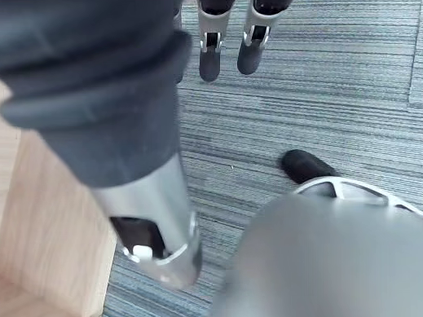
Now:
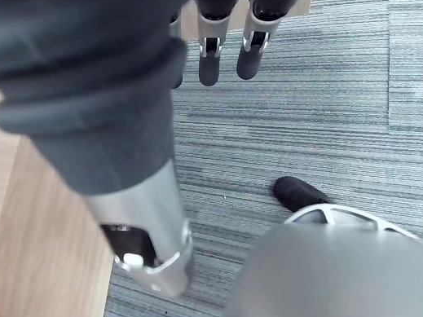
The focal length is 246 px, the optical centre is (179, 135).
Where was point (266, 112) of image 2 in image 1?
[281, 82]
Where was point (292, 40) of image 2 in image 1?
[316, 5]
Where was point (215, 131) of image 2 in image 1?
[227, 101]
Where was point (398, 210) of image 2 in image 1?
[406, 189]
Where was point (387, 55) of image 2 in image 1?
[416, 26]
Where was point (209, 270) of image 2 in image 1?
[212, 233]
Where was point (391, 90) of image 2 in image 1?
[416, 65]
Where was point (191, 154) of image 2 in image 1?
[201, 123]
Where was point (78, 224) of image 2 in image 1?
hidden
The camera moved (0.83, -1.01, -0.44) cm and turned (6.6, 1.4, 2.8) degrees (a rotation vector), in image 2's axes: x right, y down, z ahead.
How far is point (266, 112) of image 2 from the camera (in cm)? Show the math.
Match in image 1: (281, 82)
Lens distortion: small
Without the rotation = (281, 82) rotated by (-6.6, -1.4, -2.8) degrees = (270, 107)
Parallax in y = 107 − 112 = -5 px, too small to triangulate
Estimated depth ≈ 59.1 cm
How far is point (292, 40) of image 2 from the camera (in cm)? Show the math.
Match in image 1: (316, 5)
Lens distortion: small
Without the rotation = (316, 5) rotated by (-6.6, -1.4, -2.8) degrees = (296, 35)
Parallax in y = 35 − 40 = -5 px, too small to triangulate
Estimated depth ≈ 60.3 cm
